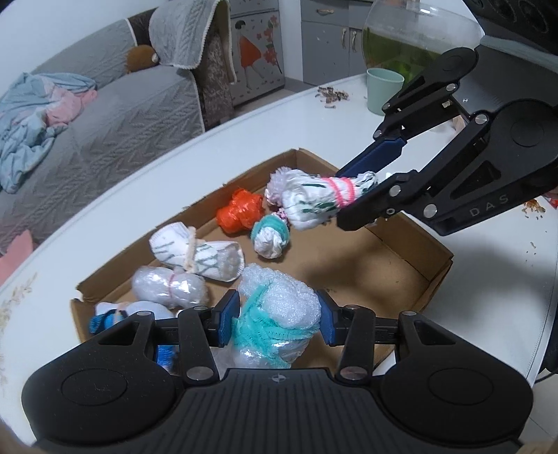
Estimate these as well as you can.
is the shallow cardboard box at column 401, row 251 further away than 52 cm from cam
Yes or no?
Answer:
No
Does the green cup at column 382, row 89 fall at a range of less than 20 cm from the camera? Yes or no?
Answer:
No
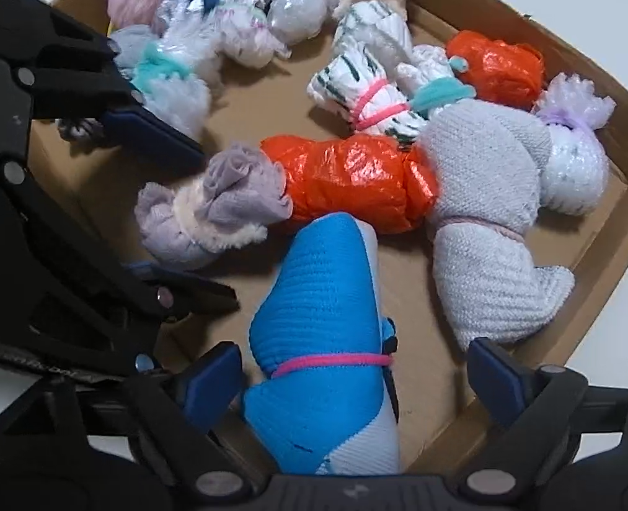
is the point at column 501, row 100 further away than 29 cm from cam
Yes or no?
Answer:
No
Does the grey knit sock at column 482, row 191 fall at a range of less than 7 cm from the camera? Yes or no?
Answer:
No
